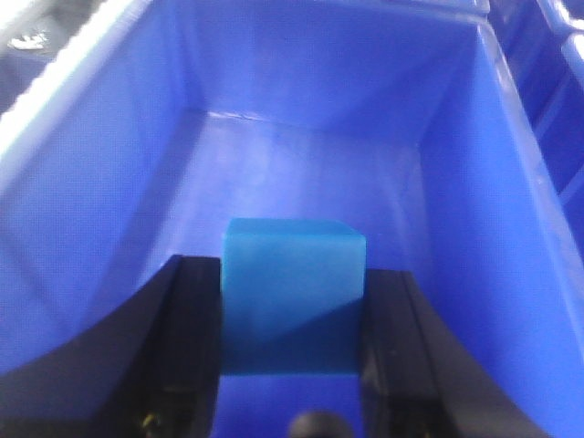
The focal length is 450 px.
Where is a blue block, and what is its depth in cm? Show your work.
Position in the image: (293, 276)
Edge pixels: (293, 220), (293, 372)
Size in the image = 372 − 220 = 152 px
True size ≈ 3.6 cm
Depth = focal length × true size ÷ size in the image = 450 × 3.6 ÷ 152 = 10.7 cm
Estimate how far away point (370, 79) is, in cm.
52.2
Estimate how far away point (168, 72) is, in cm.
49.9
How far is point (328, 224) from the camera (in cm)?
11.1
